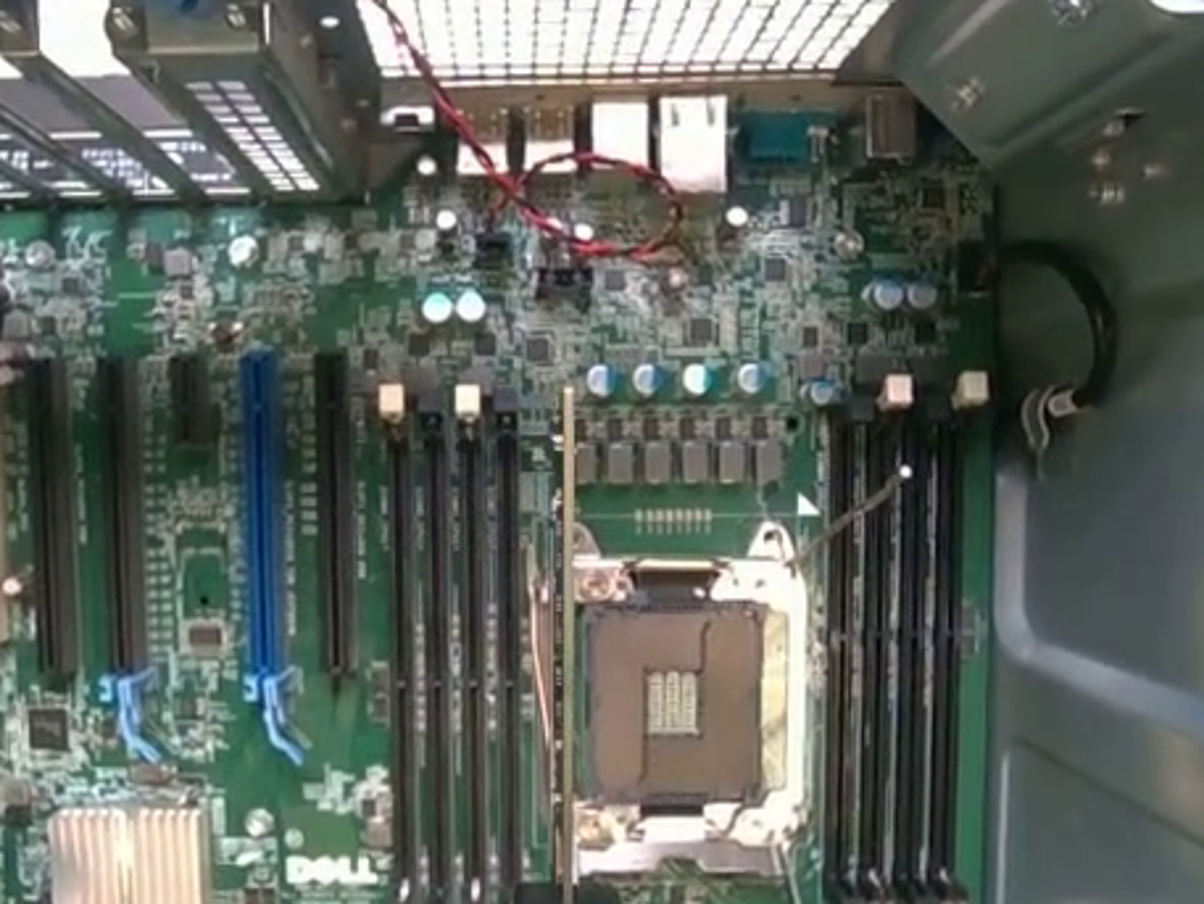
The processor chip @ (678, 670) stays where it is. Does the heatsink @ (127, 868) need to be moved left or right to reach it?
[A] right [B] left
Answer:
A
Is the processor chip wider than 3cm in width?
[A] No [B] Yes
Answer:
B
In the image, does the heatsink appear up or down from the processor chip?
[A] up [B] down
Answer:
B
